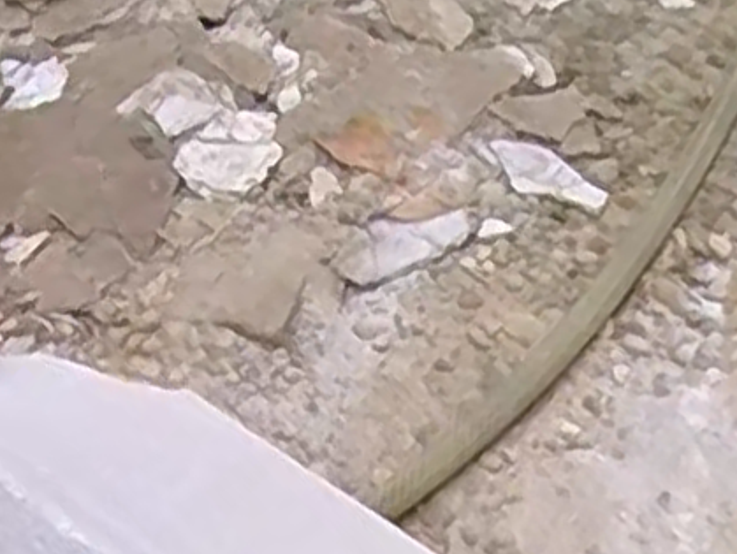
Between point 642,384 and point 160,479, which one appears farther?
point 642,384

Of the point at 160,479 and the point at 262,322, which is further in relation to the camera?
the point at 262,322

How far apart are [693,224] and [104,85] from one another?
43.0 cm

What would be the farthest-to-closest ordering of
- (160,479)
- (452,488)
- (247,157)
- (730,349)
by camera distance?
(247,157), (730,349), (452,488), (160,479)

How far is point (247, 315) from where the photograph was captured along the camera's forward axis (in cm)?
75.6

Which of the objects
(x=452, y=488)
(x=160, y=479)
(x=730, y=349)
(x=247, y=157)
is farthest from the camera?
(x=247, y=157)

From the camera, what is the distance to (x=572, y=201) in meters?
0.82

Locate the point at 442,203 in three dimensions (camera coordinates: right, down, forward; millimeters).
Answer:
(49, -49, 819)

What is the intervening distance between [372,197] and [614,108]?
188 mm

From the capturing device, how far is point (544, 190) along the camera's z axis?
82.5cm

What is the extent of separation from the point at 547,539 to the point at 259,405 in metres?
0.18

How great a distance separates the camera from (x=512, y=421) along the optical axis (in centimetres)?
69.4

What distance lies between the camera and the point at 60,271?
802 mm

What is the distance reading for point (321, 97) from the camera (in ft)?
2.90

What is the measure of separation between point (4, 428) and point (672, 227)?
519 millimetres

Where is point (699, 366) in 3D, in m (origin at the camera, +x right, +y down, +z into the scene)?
(0.193, 0.052, 0.735)

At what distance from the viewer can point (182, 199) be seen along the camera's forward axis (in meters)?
0.84

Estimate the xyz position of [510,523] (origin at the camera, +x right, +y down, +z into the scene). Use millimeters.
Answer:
(75, 130, 665)

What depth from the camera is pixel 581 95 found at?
878 mm

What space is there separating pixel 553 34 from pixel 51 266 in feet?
1.33

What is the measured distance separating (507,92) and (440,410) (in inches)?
10.98

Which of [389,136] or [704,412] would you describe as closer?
[704,412]

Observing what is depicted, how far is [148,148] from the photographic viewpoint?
2.840 feet
